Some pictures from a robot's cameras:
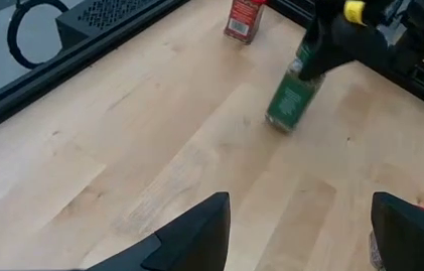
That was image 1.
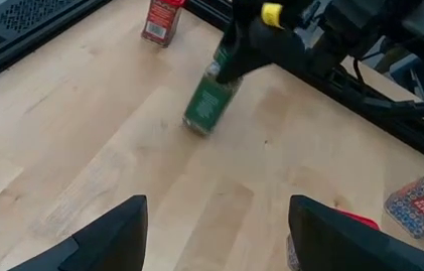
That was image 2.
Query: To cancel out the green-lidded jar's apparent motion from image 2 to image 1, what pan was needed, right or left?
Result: right
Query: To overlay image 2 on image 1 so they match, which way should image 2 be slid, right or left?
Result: right
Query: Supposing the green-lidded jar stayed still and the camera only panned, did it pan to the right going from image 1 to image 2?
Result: yes
